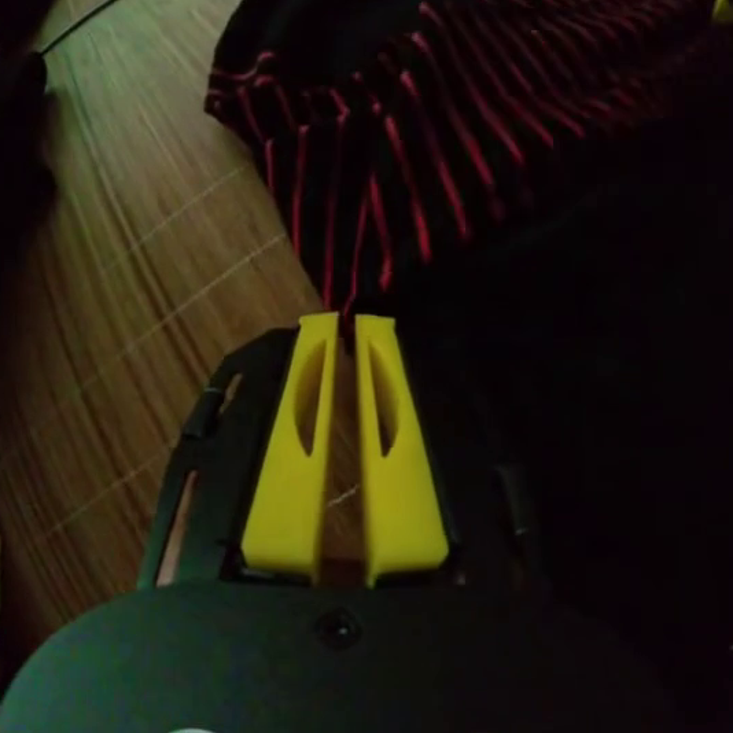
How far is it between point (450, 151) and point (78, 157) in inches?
12.27

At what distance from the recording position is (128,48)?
0.837 feet

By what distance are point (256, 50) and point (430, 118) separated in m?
0.151

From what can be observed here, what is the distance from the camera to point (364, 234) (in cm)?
21.5

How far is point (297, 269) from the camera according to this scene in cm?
22.9

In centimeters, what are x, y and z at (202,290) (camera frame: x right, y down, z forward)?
(-10.5, -4.8, 23.1)

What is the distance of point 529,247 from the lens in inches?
8.39

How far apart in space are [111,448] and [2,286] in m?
0.194

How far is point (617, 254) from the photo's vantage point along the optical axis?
0.703 ft

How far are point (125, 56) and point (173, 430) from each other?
36.5 cm

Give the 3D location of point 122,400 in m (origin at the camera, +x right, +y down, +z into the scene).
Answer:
(-0.161, 0.025, 0.226)

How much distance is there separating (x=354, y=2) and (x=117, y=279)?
297 millimetres

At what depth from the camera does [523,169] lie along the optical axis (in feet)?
0.699

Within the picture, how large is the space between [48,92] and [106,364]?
1.096 feet

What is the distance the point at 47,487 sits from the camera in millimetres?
223

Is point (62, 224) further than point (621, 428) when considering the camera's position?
Yes

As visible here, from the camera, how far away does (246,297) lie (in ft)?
0.752

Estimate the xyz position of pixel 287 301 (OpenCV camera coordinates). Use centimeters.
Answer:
(-4.8, -3.9, 22.7)

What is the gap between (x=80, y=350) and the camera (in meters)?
0.231
